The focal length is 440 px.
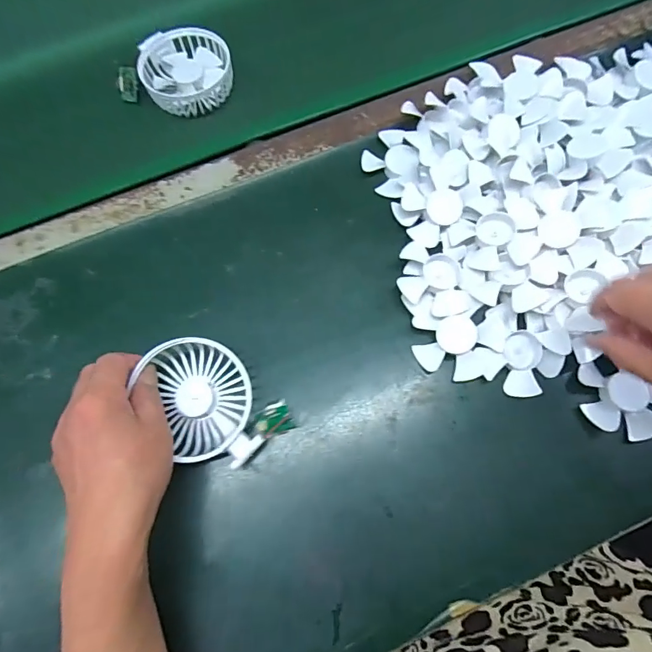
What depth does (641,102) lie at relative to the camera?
410 mm

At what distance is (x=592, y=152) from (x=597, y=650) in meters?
0.368

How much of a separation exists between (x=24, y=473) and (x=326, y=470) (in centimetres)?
23.4

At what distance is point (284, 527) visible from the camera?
0.333m

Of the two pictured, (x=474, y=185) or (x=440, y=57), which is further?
(x=440, y=57)

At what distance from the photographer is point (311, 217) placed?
407mm

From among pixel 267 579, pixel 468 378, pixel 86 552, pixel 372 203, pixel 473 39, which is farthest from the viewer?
pixel 473 39

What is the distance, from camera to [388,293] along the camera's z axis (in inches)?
15.06

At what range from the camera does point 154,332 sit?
0.378 meters

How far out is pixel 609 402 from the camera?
349 millimetres

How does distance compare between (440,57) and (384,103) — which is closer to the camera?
(384,103)

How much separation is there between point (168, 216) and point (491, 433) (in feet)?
1.117

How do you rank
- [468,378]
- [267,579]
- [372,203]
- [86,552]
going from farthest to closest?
[372,203] → [468,378] → [267,579] → [86,552]

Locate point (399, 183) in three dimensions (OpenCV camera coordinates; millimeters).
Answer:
(66, -128, 393)

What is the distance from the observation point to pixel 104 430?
26.6 centimetres

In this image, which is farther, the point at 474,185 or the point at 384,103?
the point at 384,103

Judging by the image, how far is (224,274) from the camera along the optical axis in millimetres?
393

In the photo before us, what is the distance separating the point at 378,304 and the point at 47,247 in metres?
0.303

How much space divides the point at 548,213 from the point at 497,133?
0.292ft

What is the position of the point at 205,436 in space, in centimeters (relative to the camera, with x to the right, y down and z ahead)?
(-9.6, 8.8, 34.8)

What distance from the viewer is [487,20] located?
63.0 cm

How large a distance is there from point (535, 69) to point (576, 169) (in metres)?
0.115

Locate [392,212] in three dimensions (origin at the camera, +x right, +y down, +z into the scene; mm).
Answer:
(61, -103, 397)
